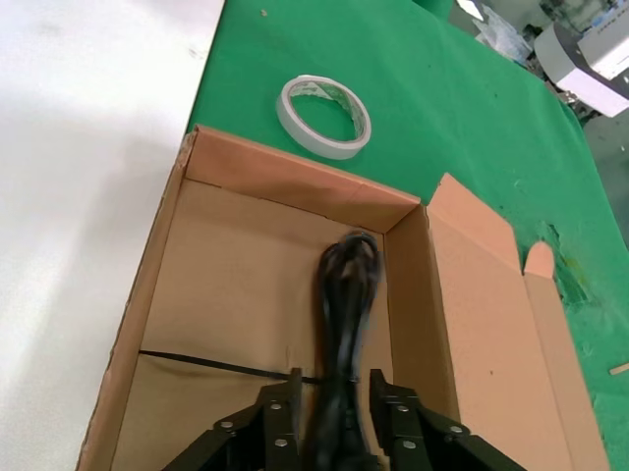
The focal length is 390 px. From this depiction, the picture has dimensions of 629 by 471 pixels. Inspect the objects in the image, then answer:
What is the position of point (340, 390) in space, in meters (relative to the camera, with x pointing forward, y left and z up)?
(0.228, -0.014, -0.091)

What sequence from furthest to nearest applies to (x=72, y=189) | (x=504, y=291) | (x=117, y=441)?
(x=504, y=291) > (x=72, y=189) > (x=117, y=441)

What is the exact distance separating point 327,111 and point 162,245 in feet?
0.724

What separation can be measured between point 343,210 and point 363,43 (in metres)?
0.270

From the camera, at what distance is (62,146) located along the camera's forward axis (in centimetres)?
24.4

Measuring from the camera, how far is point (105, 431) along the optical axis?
0.559 feet

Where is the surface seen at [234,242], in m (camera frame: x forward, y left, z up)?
(0.269, 0.057, -0.003)

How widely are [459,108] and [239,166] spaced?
0.358 m

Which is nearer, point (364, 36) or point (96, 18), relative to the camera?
point (96, 18)

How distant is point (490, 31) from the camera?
2712 millimetres

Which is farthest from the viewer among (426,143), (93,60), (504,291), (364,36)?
(364,36)

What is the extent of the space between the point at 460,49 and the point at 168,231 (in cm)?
54.5

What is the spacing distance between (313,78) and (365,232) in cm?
15.9

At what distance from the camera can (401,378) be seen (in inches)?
10.77

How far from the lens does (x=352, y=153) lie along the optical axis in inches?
13.98

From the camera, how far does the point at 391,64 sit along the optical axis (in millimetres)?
476

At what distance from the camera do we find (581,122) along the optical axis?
105.24 inches

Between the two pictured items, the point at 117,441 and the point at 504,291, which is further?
the point at 504,291

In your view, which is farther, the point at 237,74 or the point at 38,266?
the point at 237,74

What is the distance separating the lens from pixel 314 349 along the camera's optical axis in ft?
0.856

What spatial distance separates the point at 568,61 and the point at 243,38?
269.2cm

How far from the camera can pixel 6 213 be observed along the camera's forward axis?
0.697 feet

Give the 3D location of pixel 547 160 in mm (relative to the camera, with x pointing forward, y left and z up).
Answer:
(550, -333, 112)
